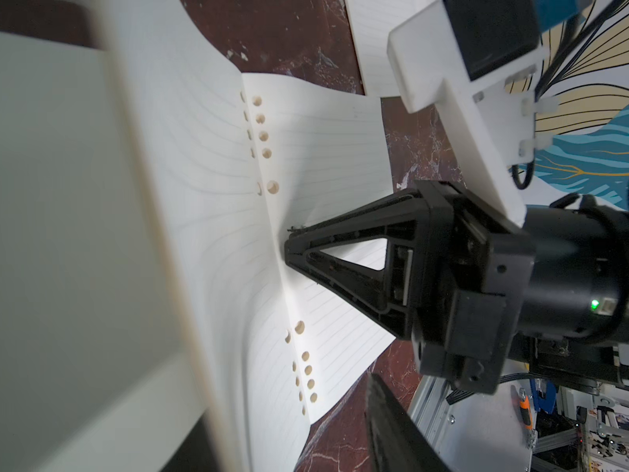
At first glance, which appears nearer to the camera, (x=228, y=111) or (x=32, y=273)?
(x=32, y=273)

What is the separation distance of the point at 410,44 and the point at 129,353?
165 mm

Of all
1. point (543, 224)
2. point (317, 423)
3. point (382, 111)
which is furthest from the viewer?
point (382, 111)

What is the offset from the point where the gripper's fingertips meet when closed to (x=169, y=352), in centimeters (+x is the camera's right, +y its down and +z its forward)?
(-6.4, 0.1, 2.6)

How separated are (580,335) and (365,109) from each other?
0.204 metres

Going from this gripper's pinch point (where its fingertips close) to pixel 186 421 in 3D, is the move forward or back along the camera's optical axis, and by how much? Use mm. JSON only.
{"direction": "forward", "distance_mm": 29}

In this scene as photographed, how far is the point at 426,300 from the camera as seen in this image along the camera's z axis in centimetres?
12.6

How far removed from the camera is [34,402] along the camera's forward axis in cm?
8.9

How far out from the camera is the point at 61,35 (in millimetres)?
97

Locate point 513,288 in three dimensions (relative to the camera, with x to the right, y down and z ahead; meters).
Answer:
(0.068, 0.017, 0.093)

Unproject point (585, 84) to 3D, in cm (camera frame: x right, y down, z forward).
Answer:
(44.8, -23.5, 45.7)

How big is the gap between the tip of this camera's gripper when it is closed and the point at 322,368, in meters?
0.108

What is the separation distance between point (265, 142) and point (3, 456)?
0.165 meters

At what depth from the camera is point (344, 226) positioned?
0.454 ft

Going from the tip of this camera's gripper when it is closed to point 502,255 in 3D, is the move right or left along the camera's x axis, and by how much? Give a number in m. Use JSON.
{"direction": "right", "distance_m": 0.066}

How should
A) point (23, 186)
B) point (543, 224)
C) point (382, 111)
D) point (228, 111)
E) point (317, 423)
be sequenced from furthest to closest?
point (382, 111), point (317, 423), point (228, 111), point (543, 224), point (23, 186)

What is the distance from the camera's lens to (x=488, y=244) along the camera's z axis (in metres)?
0.093

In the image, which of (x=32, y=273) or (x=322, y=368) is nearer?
(x=32, y=273)

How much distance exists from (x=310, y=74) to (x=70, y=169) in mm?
157

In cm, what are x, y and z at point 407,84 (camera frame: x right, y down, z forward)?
(3.7, -5.7, 10.8)

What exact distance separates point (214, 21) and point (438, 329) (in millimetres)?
185

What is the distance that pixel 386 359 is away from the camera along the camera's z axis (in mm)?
252

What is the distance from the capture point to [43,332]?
0.091 m

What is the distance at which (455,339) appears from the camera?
10.4 cm

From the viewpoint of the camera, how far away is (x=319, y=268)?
0.498 ft

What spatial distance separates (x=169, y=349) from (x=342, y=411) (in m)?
0.144

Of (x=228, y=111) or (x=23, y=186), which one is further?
(x=228, y=111)
